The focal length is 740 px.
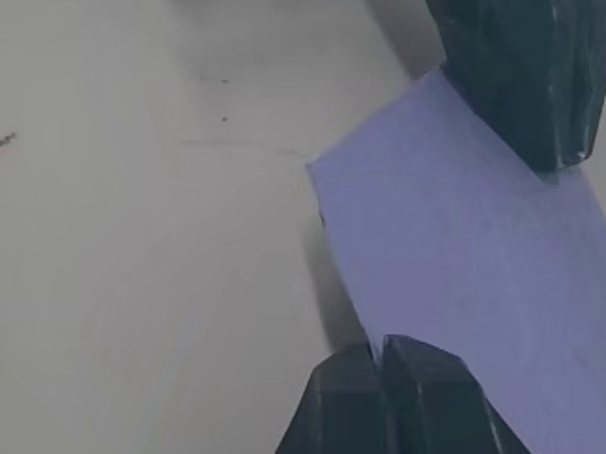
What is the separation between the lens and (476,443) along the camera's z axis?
69 mm

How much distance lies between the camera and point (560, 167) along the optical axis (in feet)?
0.41

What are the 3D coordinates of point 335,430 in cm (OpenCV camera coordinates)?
(0.3, 2.0, 7.1)

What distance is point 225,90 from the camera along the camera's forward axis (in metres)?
0.14

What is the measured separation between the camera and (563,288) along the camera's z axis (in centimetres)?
11.4

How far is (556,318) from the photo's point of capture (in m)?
0.11

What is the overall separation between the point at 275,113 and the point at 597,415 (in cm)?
7.6

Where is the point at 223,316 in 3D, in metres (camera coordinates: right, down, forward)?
(-0.012, 0.014, 0.112)

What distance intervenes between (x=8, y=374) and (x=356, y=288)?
0.170 ft

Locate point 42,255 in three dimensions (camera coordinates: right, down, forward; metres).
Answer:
(-0.041, 0.004, 0.115)

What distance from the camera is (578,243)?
0.12 meters

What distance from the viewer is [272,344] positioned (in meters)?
0.11

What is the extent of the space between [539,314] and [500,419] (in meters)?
0.04

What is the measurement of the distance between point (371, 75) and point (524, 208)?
0.143 feet

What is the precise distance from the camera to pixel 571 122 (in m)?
0.12

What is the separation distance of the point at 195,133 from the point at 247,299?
35 millimetres

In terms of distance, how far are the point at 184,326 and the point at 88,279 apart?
0.02 meters

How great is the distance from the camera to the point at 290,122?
0.14 m
